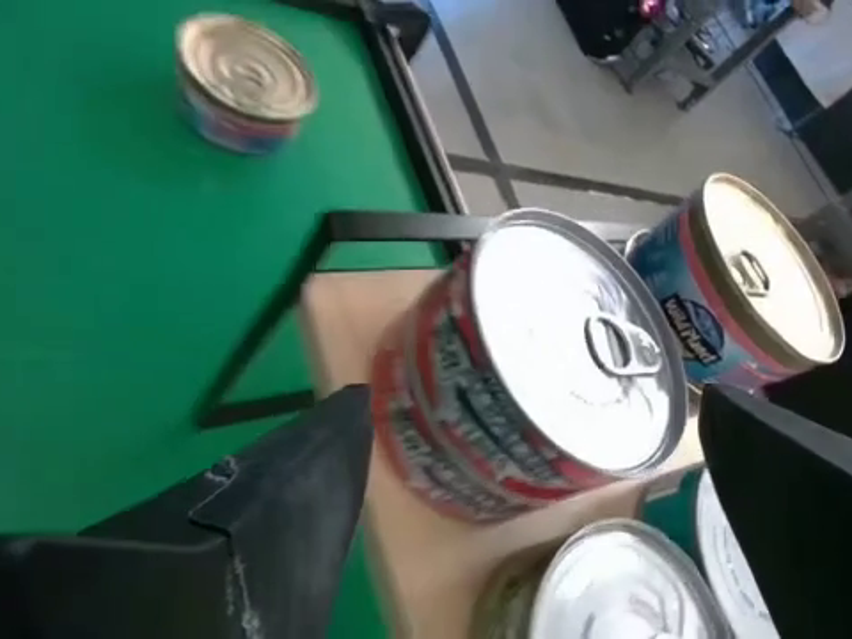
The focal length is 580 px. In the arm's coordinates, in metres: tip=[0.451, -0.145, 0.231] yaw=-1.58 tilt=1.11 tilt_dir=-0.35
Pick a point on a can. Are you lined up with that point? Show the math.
Can: at (725, 263)
Spot straight below the gripper: (236, 610)
Error right in the picture: about 0.088 m
Error up in the picture: about 0.087 m
Picture right, in the arm's axes = (cos(yaw), sin(yaw)) = (cos(-1.58), sin(-1.58)) = (-0.009, -1.000)
Picture up, in the arm's axes = (-sin(yaw), cos(yaw)) = (1.000, -0.009)
Move = error right * picture right + error up * picture up = 0.088 * (-0.009, -1.000) + 0.087 * (1.000, -0.009) = (0.086, -0.089) m
Goal = tip + move = (0.451, -0.145) + (0.086, -0.089) = (0.537, -0.234) m
Length of the move = sqrt(0.086^2 + (-0.089)^2) = 0.124 m
Lined up (within 0.02 m)? 0.124 >= 0.02, so no
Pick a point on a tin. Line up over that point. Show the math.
Tin: at (247, 87)
Spot straight below the gripper: (236, 610)
Error right in the picture: about -0.081 m
Error up in the picture: about 0.280 m
Picture right, in the arm's axes = (cos(yaw), sin(yaw)) = (cos(-1.58), sin(-1.58)) = (-0.009, -1.000)
Picture up, in the arm's axes = (-sin(yaw), cos(yaw)) = (1.000, -0.009)
Move = error right * picture right + error up * picture up = -0.081 * (-0.009, -1.000) + 0.280 * (1.000, -0.009) = (0.281, 0.078) m
Goal = tip + move = (0.451, -0.145) + (0.281, 0.078) = (0.732, -0.067) m
Length of the move = sqrt(0.281^2 + 0.078^2) = 0.292 m
Lined up already (within 0.02 m)? 0.292 >= 0.02, so no
